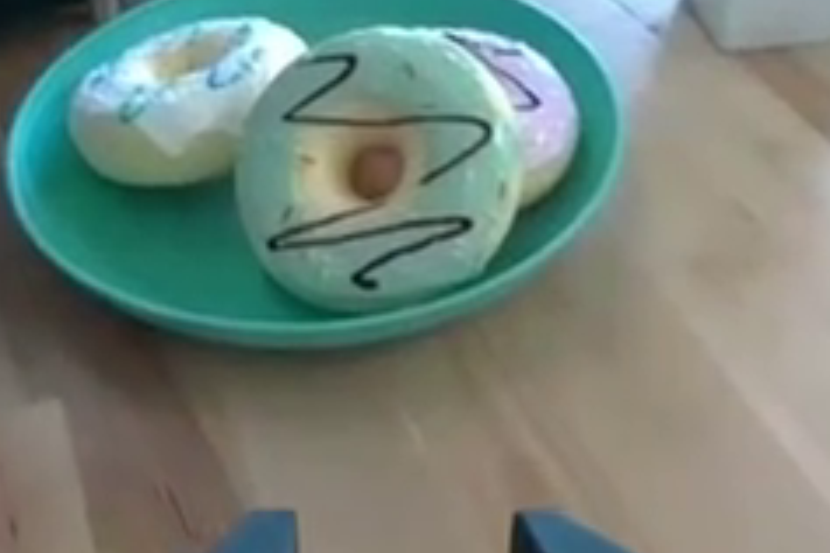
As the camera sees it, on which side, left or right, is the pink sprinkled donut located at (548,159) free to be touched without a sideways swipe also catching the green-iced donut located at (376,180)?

right

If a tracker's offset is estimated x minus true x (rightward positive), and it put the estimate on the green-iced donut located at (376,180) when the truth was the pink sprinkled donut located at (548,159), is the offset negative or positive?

negative

